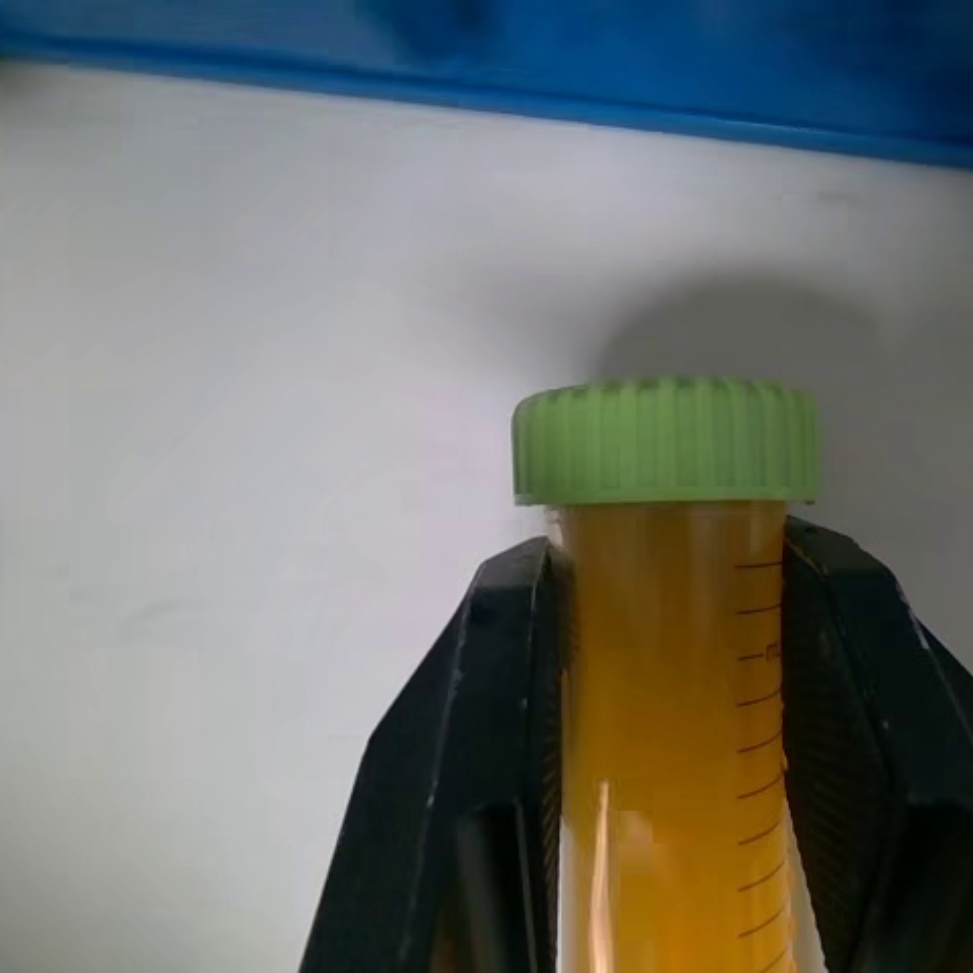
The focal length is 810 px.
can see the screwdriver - no
